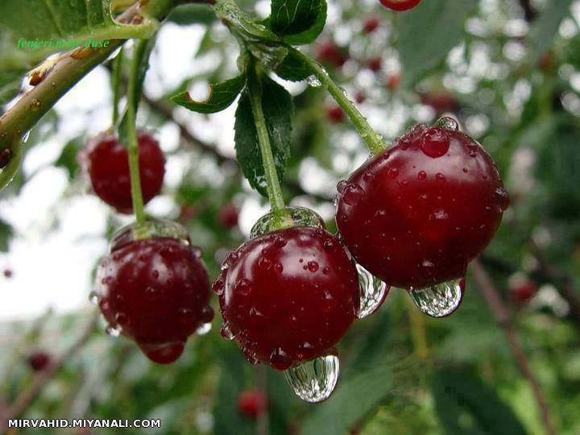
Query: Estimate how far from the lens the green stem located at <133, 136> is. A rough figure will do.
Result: 13 cm, roughly.
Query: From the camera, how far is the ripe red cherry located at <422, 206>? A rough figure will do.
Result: Estimated at 11 cm.
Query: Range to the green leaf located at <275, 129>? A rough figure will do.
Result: Roughly 12 cm.
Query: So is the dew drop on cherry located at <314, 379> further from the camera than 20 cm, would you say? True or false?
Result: false
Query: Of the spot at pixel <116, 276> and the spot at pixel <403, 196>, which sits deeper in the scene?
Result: The spot at pixel <116, 276>, by depth.
